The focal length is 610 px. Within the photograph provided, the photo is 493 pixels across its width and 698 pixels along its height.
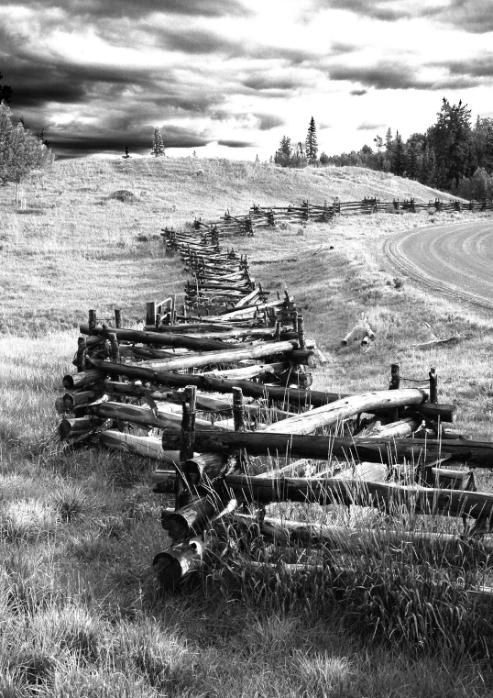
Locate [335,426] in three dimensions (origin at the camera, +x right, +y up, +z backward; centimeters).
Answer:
(88, -77, -602)

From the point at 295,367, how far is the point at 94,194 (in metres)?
47.1

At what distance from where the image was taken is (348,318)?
55.5 feet

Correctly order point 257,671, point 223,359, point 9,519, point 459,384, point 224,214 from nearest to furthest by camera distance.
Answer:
point 257,671 < point 9,519 < point 223,359 < point 459,384 < point 224,214

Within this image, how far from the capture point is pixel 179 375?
6.78 metres

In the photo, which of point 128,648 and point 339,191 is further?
point 339,191

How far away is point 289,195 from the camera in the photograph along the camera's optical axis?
58438 millimetres

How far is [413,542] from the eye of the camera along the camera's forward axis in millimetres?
3678

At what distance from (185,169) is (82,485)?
6296 centimetres

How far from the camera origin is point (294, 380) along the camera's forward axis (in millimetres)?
8969

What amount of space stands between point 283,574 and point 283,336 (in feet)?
20.0

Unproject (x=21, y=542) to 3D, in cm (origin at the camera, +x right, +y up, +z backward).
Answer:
(-168, -145, -456)

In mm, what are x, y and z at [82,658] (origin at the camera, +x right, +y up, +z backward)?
(-856, -1607, -3172)

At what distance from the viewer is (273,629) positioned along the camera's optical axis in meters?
3.47

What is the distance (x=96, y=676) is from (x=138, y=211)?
4604cm

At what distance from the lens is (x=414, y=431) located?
20.4 ft

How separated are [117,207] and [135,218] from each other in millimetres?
4608

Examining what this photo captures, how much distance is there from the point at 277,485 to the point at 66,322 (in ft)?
60.0

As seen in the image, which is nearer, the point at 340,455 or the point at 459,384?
the point at 340,455

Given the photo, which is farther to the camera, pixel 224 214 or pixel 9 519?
pixel 224 214

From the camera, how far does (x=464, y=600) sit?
3.37 m

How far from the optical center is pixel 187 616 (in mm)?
3727

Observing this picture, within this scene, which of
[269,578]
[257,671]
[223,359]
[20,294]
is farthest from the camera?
[20,294]
